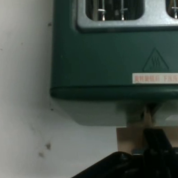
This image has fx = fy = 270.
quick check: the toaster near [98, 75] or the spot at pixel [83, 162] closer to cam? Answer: toaster near [98, 75]
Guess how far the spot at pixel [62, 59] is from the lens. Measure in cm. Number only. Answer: 16.4
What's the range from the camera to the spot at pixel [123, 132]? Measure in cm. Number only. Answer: 19.7
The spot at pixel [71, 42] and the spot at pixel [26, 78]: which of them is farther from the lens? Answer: spot at pixel [26, 78]
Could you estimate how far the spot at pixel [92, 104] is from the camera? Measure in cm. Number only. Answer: 17.1
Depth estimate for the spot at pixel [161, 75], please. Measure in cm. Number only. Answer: 15.4
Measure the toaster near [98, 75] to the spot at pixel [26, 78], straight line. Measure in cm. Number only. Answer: 19.5
